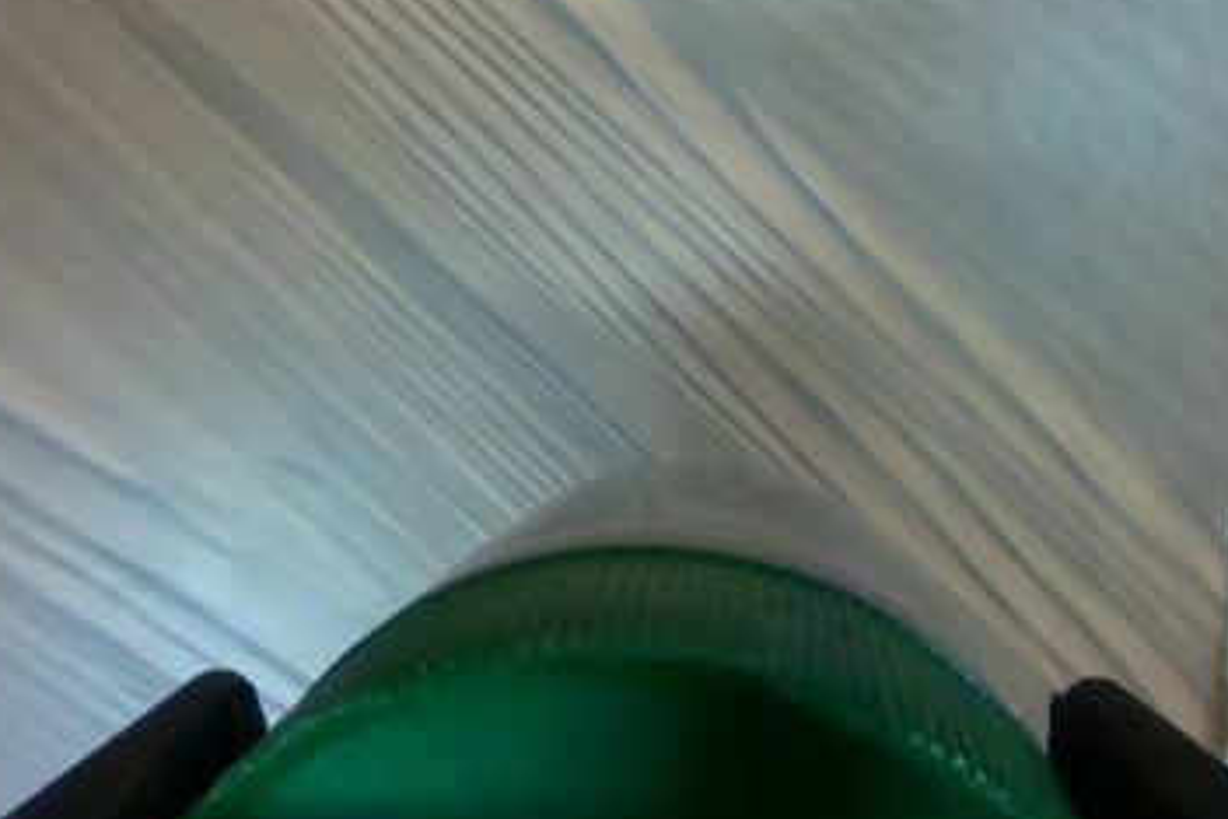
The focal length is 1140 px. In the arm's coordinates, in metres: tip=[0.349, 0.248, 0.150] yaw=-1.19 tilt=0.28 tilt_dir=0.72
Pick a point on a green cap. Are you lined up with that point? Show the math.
Green cap: at (645, 750)
Where the gripper would land: (740, 363)
Offset right in the image ~ 0.001 m
Offset up in the image ~ 0.014 m (as if seen from straight overhead; perspective puts the point's pixel below the landing spot)
Image right, in the arm's axes = (cos(yaw), sin(yaw)) = (cos(-1.19), sin(-1.19)) = (0.372, -0.928)
Image up, in the arm's axes = (-sin(yaw), cos(yaw)) = (0.928, 0.372)
Move = offset right * image right + offset up * image up = 0.001 * (0.372, -0.928) + 0.014 * (0.928, 0.372) = (0.013, 0.004) m
New position = tip + move = (0.349, 0.248) + (0.013, 0.004) = (0.362, 0.252) m
Length of the move = sqrt(0.013**2 + 0.004**2) = 0.014 m
Lined up (within 0.02 m)? 0.014 < 0.02, so yes
